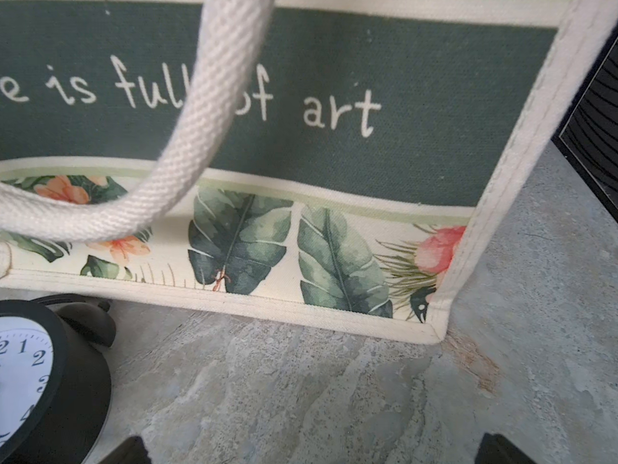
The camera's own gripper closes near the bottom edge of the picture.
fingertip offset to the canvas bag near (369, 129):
2 centimeters right, 7 centimeters up and 7 centimeters forward
